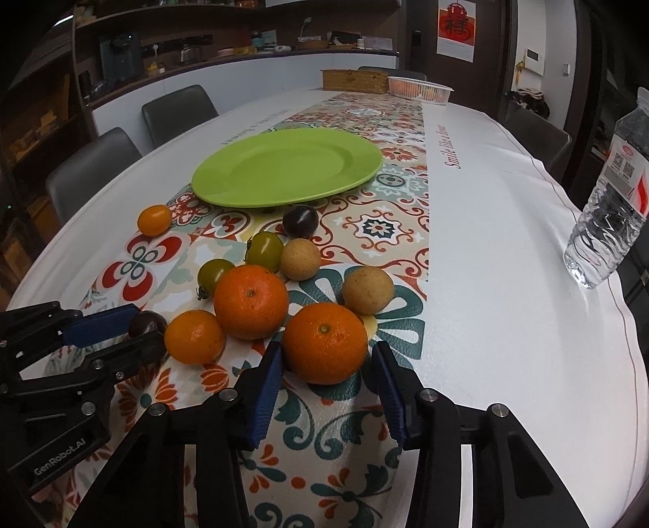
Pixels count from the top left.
Is the counter at (507, 252) or is the orange at (325, 343) the farther one from the camera? Return JSON.
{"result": "counter"}

Say which is more distant from the camera: point (186, 300) or point (233, 213). Return JSON.
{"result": "point (233, 213)"}

Next, the distance between the orange at (325, 343) and point (406, 483). (Unit: millimetres) Return JSON.
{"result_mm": 82}

Checking: how far is point (406, 483) from my camera right now in millimetres? Return JSON.
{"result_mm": 86}

Check if point (211, 252) is closer to camera than point (396, 451). Return JSON.
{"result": false}

